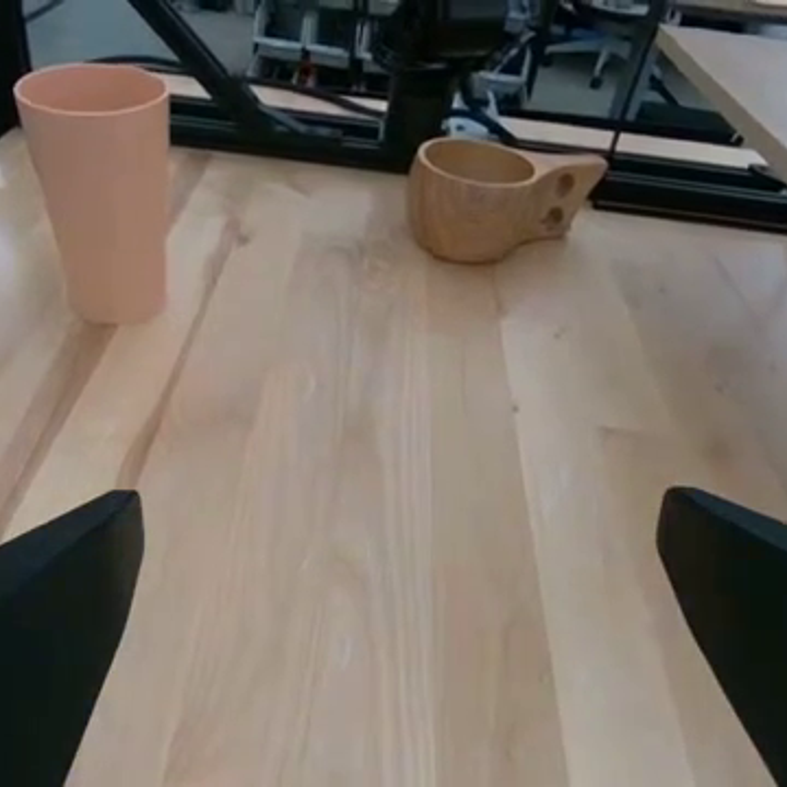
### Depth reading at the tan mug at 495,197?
It's about 47.9 centimeters away.

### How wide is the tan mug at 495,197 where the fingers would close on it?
About 8.5 centimeters, judging by the image.

